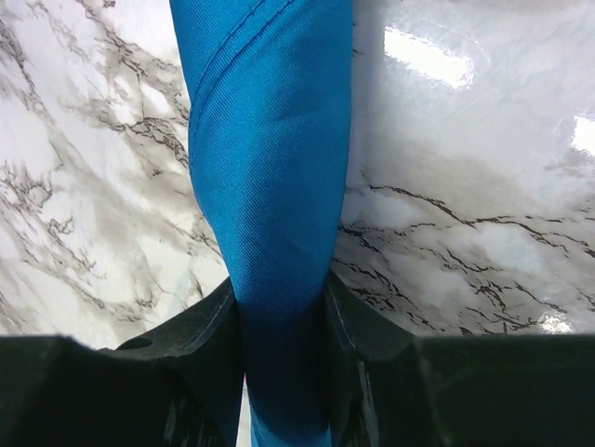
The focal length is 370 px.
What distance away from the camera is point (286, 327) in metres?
0.112

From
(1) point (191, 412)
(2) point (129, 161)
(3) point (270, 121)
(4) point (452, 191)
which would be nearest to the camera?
(1) point (191, 412)

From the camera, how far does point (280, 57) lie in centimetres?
9.7

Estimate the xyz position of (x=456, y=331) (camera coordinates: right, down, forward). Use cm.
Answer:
(5.7, 3.9, 13.2)

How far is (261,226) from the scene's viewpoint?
10.5cm

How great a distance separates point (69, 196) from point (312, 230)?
0.193 metres

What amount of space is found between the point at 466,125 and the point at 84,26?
0.188m

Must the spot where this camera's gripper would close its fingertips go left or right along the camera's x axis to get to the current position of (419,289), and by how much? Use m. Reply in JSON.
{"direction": "right", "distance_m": 0.050}

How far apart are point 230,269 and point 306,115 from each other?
51 mm

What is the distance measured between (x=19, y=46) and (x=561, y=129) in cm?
27.3

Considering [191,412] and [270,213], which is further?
[270,213]

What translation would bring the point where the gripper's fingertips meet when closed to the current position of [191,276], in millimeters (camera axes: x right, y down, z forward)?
(-51, 7, 43)

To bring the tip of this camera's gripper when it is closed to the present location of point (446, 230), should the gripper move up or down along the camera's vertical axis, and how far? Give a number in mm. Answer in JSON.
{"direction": "up", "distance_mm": 18}

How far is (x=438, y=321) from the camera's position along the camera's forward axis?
5.29 inches

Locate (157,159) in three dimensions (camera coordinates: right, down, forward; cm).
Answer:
(-7.1, -3.3, 18.2)

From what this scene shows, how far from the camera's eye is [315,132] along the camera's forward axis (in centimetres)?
10.3

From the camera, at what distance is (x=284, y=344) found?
113 millimetres

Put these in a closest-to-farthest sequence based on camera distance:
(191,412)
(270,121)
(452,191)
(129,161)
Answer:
(191,412) < (270,121) < (452,191) < (129,161)

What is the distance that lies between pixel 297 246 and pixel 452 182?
0.056 metres

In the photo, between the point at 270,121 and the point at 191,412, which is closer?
the point at 191,412

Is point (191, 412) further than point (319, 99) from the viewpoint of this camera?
No

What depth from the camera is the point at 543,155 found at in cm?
10.6

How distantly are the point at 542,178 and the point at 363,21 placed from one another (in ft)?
0.245

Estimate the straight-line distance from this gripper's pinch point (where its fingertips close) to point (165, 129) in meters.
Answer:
0.091

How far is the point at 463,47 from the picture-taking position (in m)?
0.108

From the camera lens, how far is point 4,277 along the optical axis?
0.308 m

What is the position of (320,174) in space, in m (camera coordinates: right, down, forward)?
(0.006, -0.015, 0.107)
